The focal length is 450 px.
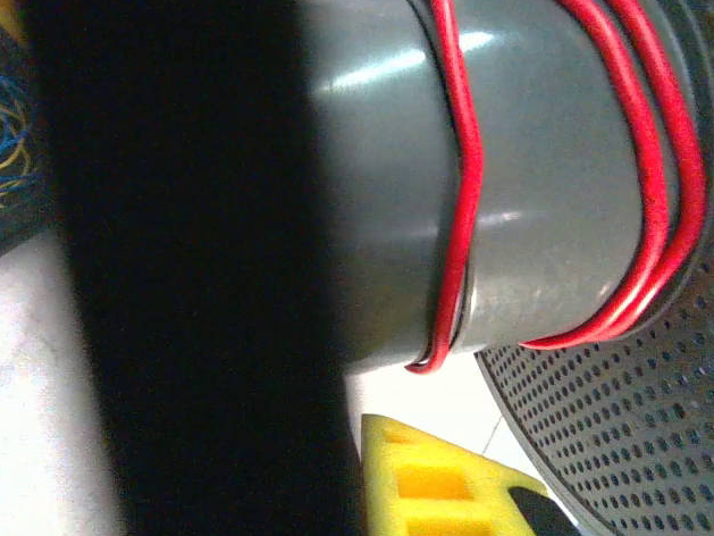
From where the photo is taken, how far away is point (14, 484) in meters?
0.293

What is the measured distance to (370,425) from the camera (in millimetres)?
82

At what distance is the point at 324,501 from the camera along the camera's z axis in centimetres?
6.0

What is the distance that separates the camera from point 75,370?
330mm

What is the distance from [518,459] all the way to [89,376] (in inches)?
16.26

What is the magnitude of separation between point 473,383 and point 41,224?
1.409ft

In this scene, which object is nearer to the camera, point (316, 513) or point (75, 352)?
point (316, 513)

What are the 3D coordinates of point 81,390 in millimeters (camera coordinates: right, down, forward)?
(-207, 92, 327)

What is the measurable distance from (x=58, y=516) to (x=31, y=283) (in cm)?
16.9

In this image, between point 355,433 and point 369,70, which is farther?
point 355,433

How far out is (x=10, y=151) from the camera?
336 mm

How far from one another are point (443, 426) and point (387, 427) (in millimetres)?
401

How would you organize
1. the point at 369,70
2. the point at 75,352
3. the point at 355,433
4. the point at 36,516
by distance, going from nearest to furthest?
the point at 369,70 < the point at 355,433 < the point at 36,516 < the point at 75,352

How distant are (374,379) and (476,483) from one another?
38.0cm

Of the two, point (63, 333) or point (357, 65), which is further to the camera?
point (63, 333)

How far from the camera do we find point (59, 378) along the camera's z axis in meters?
0.324

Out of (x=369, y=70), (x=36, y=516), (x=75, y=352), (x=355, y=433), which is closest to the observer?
(x=369, y=70)

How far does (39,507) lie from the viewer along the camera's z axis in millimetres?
295

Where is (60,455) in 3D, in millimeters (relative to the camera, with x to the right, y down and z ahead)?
(-210, 133, 309)

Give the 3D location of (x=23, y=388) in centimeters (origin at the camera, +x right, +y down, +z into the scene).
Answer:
(-24.0, 8.7, 31.2)

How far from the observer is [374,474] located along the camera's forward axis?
0.066m

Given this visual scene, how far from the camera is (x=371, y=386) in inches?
17.03

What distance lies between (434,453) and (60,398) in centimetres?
34.5
